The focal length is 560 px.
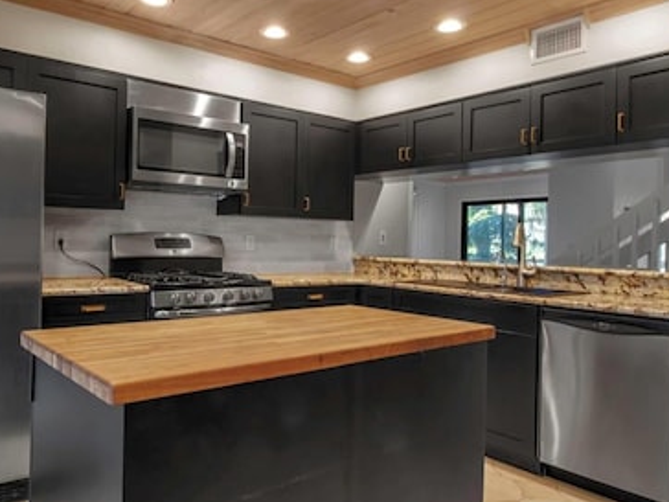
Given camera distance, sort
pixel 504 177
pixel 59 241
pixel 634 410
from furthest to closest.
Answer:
pixel 504 177 → pixel 59 241 → pixel 634 410

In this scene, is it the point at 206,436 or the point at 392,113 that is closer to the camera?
the point at 206,436

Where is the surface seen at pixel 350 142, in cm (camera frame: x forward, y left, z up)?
(442, -10, 85)

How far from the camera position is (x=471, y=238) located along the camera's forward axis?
409 centimetres

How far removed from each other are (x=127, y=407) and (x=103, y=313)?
1859 mm

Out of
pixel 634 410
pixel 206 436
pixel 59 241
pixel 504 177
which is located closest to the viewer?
pixel 206 436

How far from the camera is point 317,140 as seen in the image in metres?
4.20

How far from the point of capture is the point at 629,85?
3.01m

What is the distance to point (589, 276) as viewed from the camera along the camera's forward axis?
3456mm

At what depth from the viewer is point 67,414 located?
4.24ft

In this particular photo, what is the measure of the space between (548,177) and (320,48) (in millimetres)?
1687

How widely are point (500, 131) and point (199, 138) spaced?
185 cm

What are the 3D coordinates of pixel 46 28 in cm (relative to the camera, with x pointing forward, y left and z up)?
(293, 158, 122)

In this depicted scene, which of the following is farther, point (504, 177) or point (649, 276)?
point (504, 177)

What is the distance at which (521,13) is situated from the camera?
321 cm

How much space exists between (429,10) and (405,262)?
186 cm

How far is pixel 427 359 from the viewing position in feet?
5.60

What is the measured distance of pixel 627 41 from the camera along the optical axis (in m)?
3.05

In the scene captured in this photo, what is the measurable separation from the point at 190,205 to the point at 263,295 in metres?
0.85

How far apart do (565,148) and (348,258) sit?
1.94 metres

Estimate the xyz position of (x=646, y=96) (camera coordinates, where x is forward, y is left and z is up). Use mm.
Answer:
(2952, -1531, 770)

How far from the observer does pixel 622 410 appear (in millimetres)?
2693

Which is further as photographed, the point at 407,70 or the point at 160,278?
the point at 407,70
